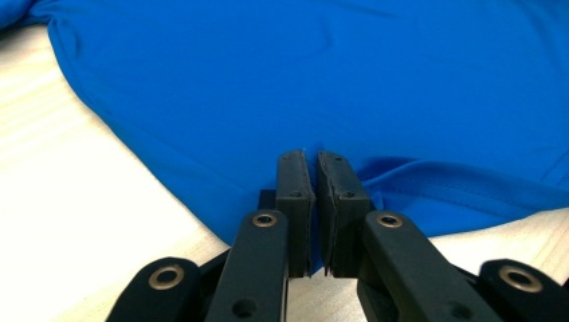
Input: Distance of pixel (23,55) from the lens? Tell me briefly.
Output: About 169 mm from the camera.
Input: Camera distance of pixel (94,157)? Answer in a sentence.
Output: I'd estimate 139 mm.
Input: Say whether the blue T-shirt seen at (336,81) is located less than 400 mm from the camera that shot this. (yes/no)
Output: Yes.
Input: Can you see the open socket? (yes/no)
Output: No.
